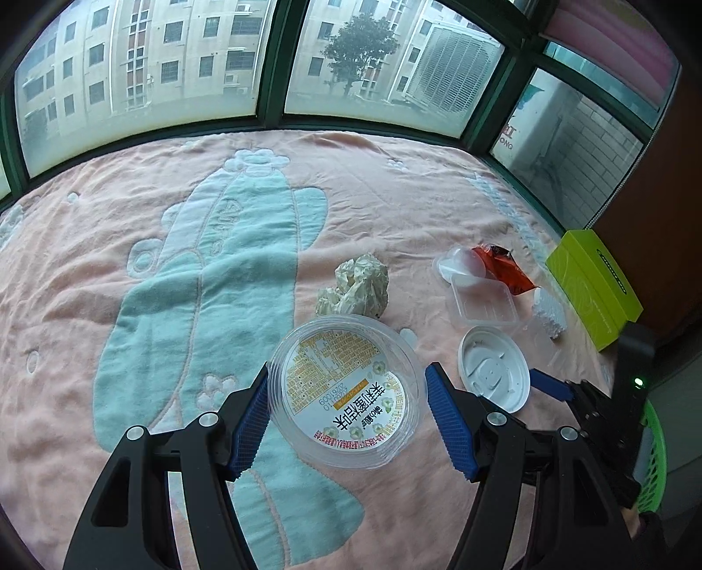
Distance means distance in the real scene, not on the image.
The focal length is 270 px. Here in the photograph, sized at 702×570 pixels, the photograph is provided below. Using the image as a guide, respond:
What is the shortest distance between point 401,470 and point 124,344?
24.4 centimetres

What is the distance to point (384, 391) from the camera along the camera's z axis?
0.114m

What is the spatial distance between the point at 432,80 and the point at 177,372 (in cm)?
77.0

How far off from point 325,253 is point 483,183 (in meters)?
0.498

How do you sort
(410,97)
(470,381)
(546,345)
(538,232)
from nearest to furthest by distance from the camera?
(470,381) → (546,345) → (538,232) → (410,97)

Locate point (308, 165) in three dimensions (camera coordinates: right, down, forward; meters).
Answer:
(-0.064, -0.205, 0.378)

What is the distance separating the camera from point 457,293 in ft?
0.957

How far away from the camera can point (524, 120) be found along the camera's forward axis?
0.687m

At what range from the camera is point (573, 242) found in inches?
13.52

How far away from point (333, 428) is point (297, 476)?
94mm

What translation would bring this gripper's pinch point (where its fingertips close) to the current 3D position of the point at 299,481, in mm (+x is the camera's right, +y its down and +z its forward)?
(-34, 90, 21)

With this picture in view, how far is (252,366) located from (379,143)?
51.4 centimetres

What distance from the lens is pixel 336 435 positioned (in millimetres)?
96

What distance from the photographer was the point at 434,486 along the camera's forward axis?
0.166 meters

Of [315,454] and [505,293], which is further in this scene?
[505,293]

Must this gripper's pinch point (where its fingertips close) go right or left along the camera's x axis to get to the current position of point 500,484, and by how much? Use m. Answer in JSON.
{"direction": "right", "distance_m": 0.036}

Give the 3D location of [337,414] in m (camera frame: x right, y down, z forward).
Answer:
(-0.005, 0.047, 0.102)

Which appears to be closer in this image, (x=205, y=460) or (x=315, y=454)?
(x=205, y=460)

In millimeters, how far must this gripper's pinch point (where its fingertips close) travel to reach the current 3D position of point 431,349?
135

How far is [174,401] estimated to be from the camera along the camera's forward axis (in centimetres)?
15.8

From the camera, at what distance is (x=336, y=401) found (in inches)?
4.13

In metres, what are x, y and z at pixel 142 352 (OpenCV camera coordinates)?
(-0.168, 0.044, 0.168)

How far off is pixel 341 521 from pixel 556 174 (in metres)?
1.375

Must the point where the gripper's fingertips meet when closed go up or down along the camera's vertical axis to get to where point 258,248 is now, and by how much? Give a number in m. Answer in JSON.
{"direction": "up", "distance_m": 0.083}

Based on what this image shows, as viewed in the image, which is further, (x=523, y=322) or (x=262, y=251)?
(x=523, y=322)

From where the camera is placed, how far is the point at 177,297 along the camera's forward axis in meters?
0.203

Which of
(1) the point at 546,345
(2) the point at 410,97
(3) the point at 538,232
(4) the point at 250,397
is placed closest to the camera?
(4) the point at 250,397
